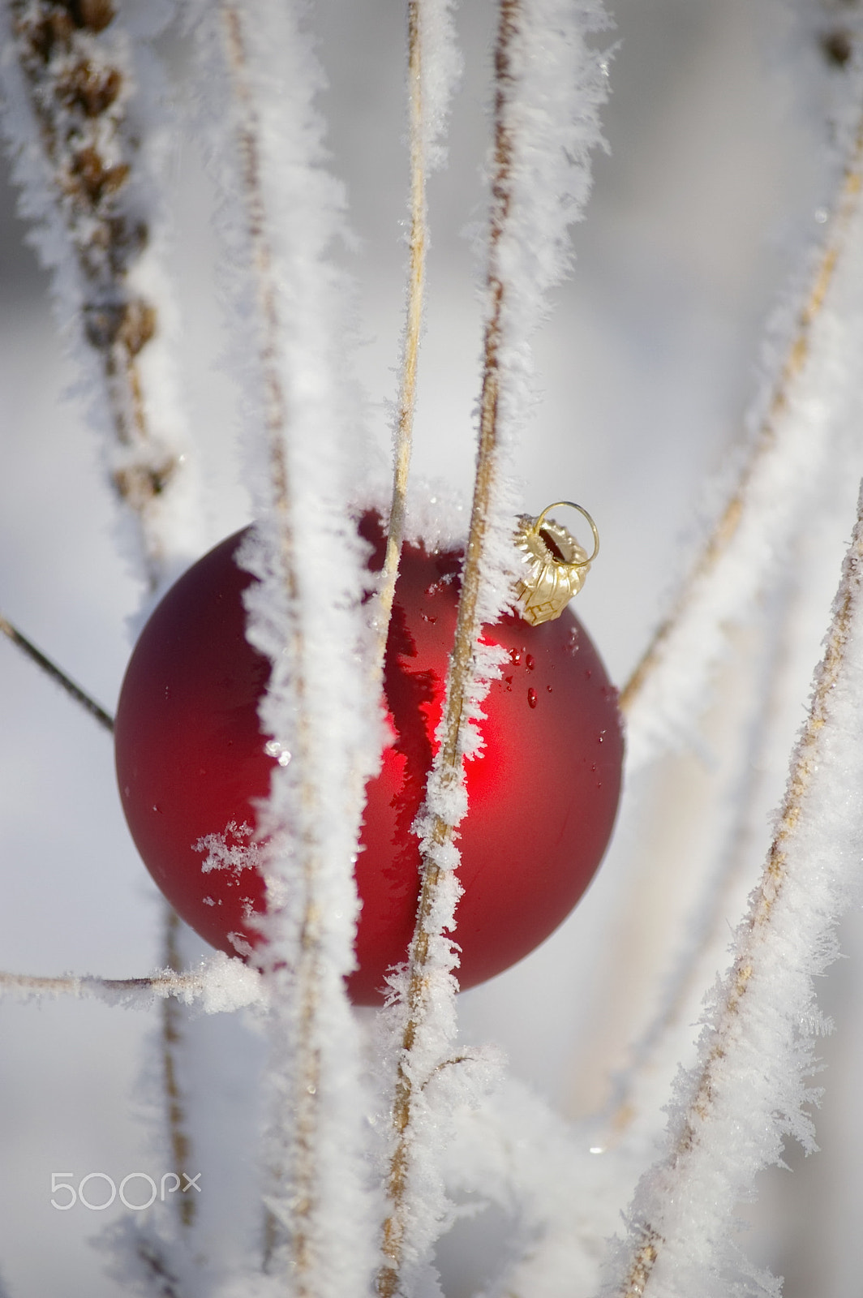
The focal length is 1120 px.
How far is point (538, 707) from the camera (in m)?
0.13
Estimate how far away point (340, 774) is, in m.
0.12
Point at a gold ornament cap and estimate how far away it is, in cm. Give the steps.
Position in the image: (551, 564)
Opposite edges: (538, 625), (564, 500)
Span in pixels = √((564 − 538)² + (625 − 500)²) = 128 px
Physical span ≈ 1.5 cm
Distance = focal length × physical span ÷ span in pixels = 1120 × 1.5 ÷ 128 = 13.1 cm
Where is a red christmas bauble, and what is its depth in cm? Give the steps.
Position in the image: (505, 787)
Opposite edges: (116, 732), (614, 802)
Span in pixels = √((614 − 116)² + (802 − 732)²) = 503 px
Physical span ≈ 5.9 cm
Distance = focal length × physical span ÷ span in pixels = 1120 × 5.9 ÷ 503 = 13.1 cm
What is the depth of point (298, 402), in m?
0.11
